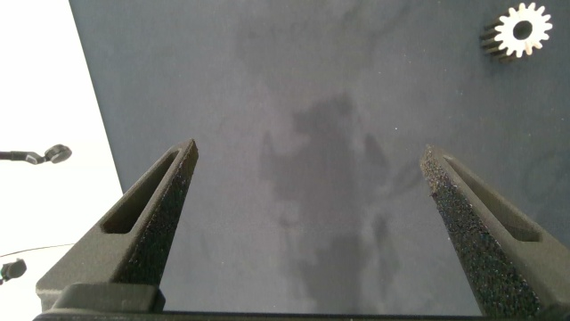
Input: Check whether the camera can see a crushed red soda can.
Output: No
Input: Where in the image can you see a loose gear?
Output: (522,28)
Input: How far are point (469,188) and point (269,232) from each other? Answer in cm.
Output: 26.5 centimetres
